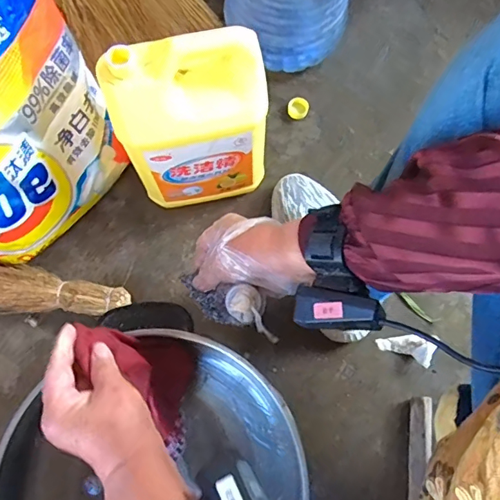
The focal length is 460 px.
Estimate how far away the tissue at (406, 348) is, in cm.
64.3
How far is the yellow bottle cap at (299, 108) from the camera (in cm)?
75.6
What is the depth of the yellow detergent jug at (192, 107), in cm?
57.3
